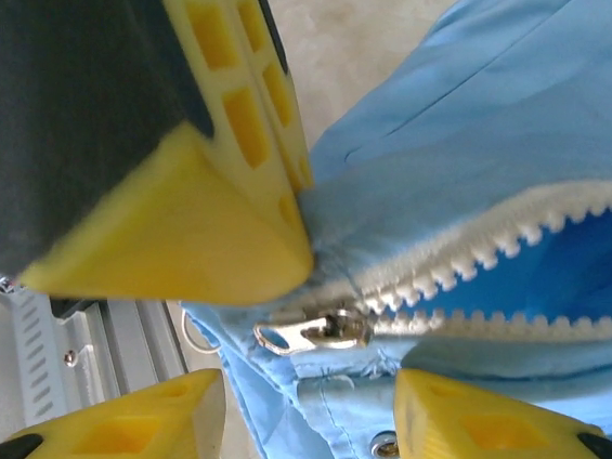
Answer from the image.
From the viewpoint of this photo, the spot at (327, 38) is 282 millimetres away.
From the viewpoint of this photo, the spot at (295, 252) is 69 millimetres away.
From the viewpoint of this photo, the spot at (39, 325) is 314 millimetres away.
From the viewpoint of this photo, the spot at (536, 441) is 64 millimetres away.
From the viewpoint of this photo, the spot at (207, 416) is 80 millimetres away.
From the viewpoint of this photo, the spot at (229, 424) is 225 millimetres away.
